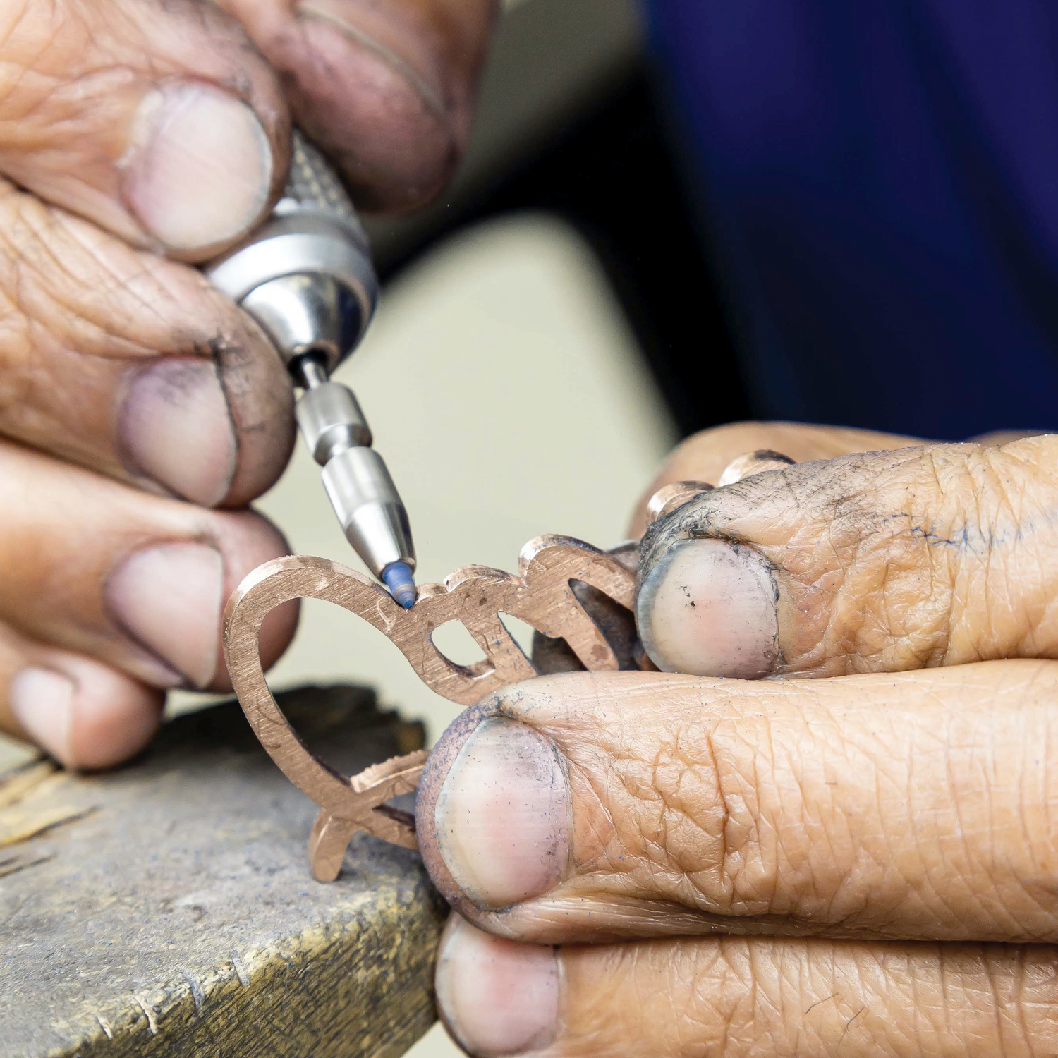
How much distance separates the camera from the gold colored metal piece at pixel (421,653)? approximately 12.0 cm
